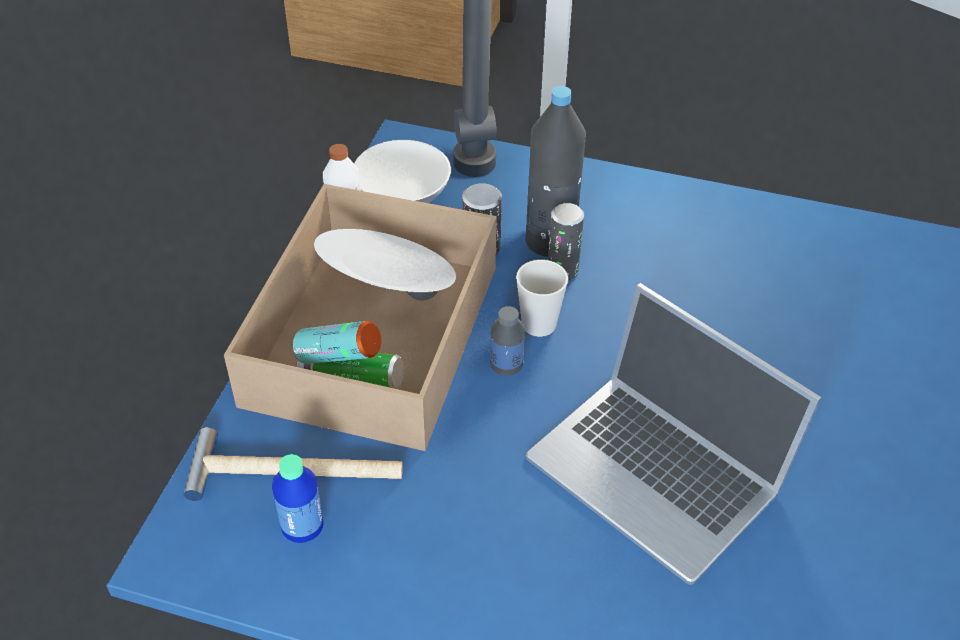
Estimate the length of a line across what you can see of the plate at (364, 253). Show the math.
Actual size ≈ 22.6 cm
Edges: (317, 238), (452, 283)
Size in pixels = √((452 - 317)² + (283 - 238)²) = 142 px
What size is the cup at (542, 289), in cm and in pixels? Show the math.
Actual size ≈ 12.0 cm
Edges: (542, 260), (542, 335)
Size in pixels = 335 - 260 = 75 px
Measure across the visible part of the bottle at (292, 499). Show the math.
Actual size ≈ 5.7 cm
Edges: (275, 503), (318, 494)
Size in pixels = √((318 - 275)² + (503 - 494)²) = 44 px
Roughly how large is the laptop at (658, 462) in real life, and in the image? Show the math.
Actual size ≈ 30.2 cm
Edges: (615, 527), (737, 345)
Size in pixels = √((737 - 615)² + (527 - 345)²) = 219 px
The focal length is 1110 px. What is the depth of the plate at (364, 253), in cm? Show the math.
Distance = focal length · actual size / size in pixels = 1110 · 22.6 / 142 = 176.7 cm
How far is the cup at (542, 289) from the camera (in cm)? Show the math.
Distance = focal length · actual size / size in pixels = 1110 · 12.0 / 75 = 177.6 cm
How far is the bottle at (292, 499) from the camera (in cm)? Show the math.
Distance = focal length · actual size / size in pixels = 1110 · 5.7 / 44 = 143.8 cm
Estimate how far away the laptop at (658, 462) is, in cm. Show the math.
Distance = focal length · actual size / size in pixels = 1110 · 30.2 / 219 = 153.1 cm
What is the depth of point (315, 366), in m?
1.66
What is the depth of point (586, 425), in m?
1.65
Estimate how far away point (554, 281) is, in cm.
176.9
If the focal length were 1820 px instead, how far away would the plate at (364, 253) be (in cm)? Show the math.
Distance = focal length · actual size / size in pixels = 1820 · 22.6 / 142 = 289.7 cm
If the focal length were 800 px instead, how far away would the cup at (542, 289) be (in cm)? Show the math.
Distance = focal length · actual size / size in pixels = 800 · 12.0 / 75 = 128.0 cm
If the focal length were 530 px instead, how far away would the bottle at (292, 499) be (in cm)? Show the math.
Distance = focal length · actual size / size in pixels = 530 · 5.7 / 44 = 68.7 cm
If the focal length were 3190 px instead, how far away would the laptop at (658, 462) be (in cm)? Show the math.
Distance = focal length · actual size / size in pixels = 3190 · 30.2 / 219 = 439.9 cm
